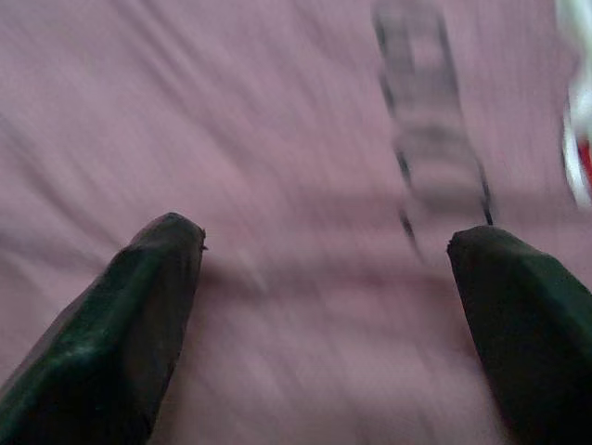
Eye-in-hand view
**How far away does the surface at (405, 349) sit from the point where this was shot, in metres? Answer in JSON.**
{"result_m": 0.098}

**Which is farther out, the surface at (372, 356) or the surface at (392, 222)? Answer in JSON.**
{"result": "surface at (392, 222)"}

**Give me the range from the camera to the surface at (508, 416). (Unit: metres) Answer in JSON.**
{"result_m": 0.075}

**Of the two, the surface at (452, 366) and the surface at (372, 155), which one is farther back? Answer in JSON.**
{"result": "surface at (372, 155)"}

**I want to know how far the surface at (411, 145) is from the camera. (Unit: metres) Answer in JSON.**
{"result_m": 0.143}

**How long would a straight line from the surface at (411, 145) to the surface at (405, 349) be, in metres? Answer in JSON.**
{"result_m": 0.078}

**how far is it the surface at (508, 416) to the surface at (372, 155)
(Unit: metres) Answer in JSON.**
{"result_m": 0.089}

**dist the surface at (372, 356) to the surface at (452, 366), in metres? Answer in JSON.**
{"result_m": 0.019}

